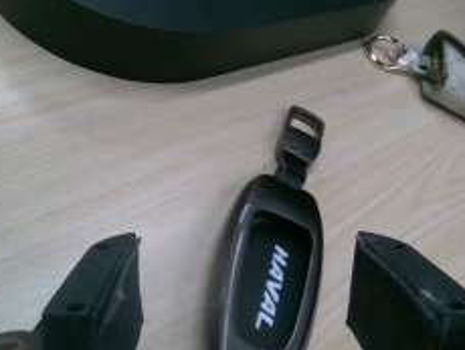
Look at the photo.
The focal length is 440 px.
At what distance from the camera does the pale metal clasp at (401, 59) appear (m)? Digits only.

0.291

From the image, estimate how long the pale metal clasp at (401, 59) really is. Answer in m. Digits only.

0.043

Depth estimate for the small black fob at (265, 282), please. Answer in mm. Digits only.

160

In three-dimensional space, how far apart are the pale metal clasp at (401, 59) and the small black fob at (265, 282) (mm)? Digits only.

218

